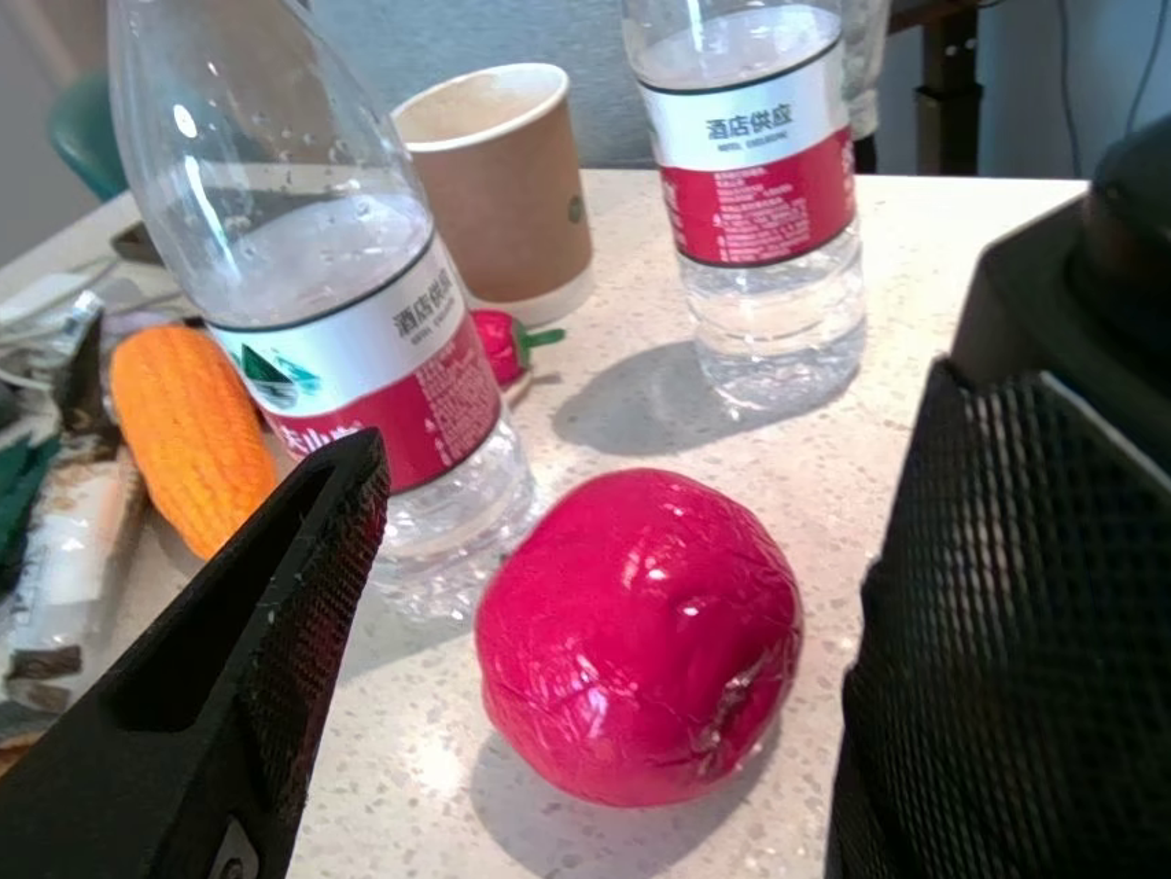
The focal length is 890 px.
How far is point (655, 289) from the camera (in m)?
0.413
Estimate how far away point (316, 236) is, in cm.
20.1
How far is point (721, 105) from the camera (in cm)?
25.6
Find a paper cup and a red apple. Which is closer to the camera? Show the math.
Paper cup: at (501, 177), depth: about 35.9 cm
Red apple: at (636, 640), depth: about 18.9 cm
Depths: 18.9 < 35.9
Closer: red apple
